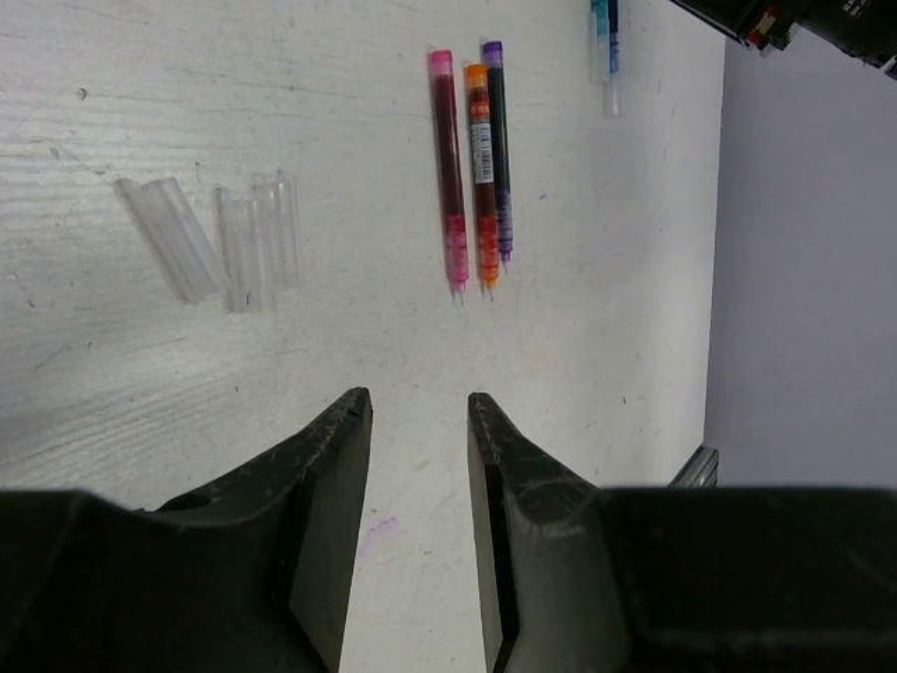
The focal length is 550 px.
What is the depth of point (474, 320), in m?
0.311
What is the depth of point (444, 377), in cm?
29.8
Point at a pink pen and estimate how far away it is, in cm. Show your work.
Location: (440, 59)
Endpoints: (440, 50), (460, 298)
Size in the image = √((460 − 440)² + (298 − 50)²) = 249 px
True size ≈ 11.9 cm
Distance from the camera = focal length × true size / size in the image = 550 × 11.9 / 249 = 26.3 cm
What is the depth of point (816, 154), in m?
0.616
